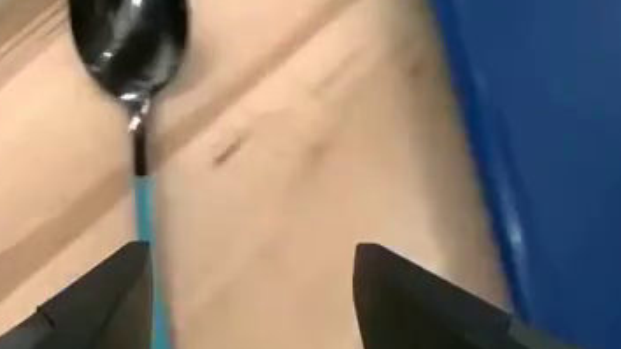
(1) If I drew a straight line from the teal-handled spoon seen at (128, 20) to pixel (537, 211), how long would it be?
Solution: 5.9in
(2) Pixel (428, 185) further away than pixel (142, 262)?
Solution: yep
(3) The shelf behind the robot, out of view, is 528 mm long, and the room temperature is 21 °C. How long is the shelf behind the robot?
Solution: 528 mm
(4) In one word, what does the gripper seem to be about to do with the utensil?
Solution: Grasping
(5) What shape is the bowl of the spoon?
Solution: The bowl of the spoon is oval.
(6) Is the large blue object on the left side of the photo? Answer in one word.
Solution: No
